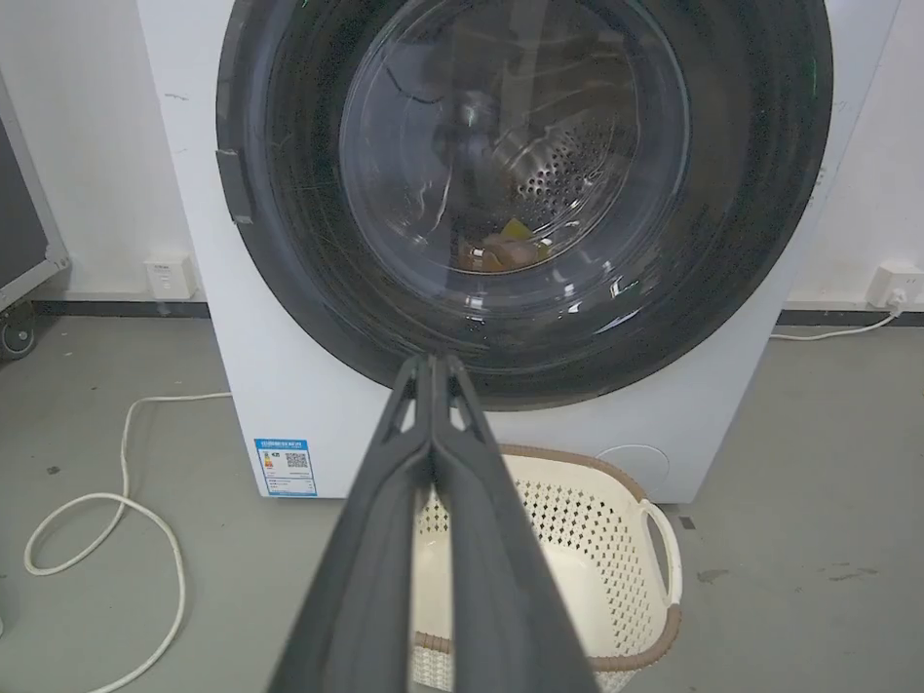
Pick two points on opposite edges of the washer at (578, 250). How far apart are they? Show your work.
Real span ≈ 59.6 cm
Edge pixels: (196, 250), (803, 250)
Apparent span = 803 - 196 = 607 px
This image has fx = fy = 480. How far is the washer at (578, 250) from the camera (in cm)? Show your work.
Depth = focal length · real span / apparent span = 480 · 59.6 / 607 = 47.1 cm
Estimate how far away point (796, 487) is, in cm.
72.4
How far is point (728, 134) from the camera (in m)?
0.380
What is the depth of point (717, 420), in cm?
57.5
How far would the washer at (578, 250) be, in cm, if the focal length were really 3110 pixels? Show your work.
Depth = focal length · real span / apparent span = 3110 · 59.6 / 607 = 305.4 cm
